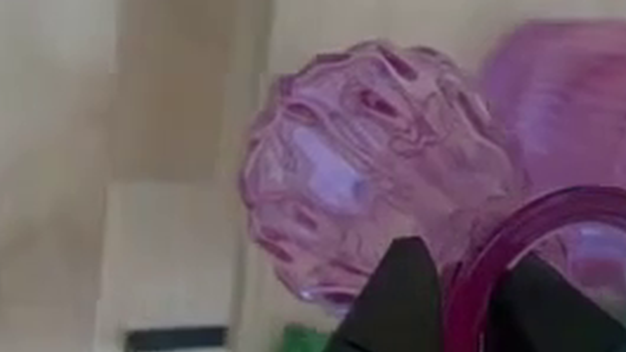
For this image, determine the depth of the point at <213, 343>.
=> 37.3 cm
How much more distant from the viewpoint is the point at <116, 194> than the point at <551, 86>?
=> 13.4 cm
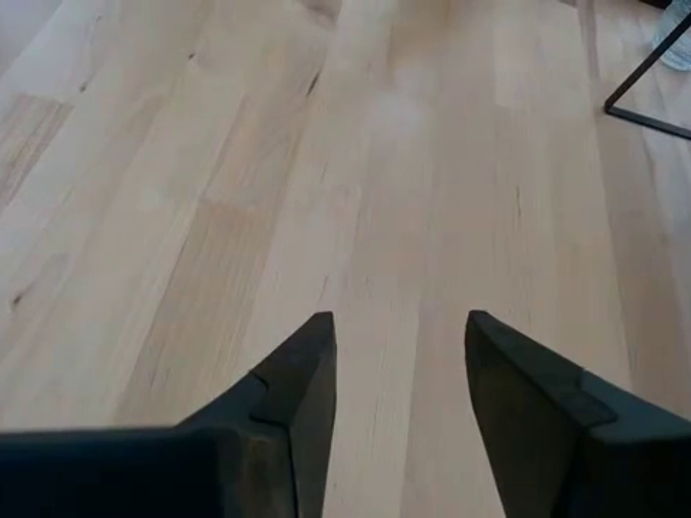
For this image, determine the depth of the point at <320, 405>.
=> 7.8 cm
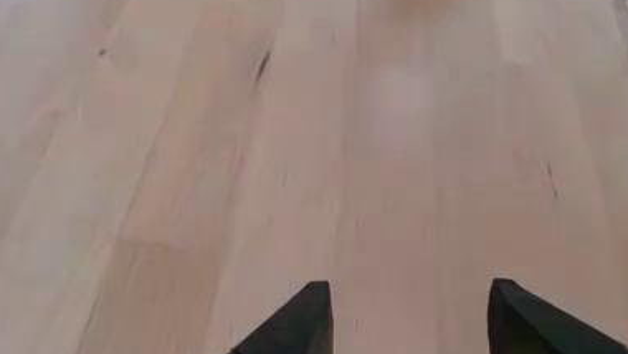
For this image, determine the depth of the point at <554, 222>.
=> 26.3 cm
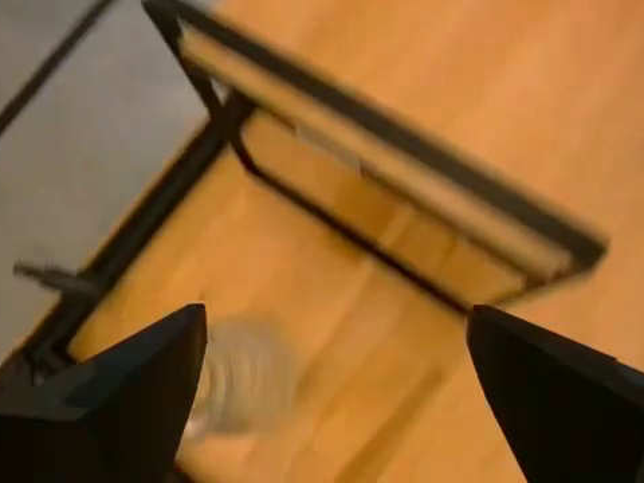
For this image, determine the depth of the point at <148, 401>.
=> 7.2 cm
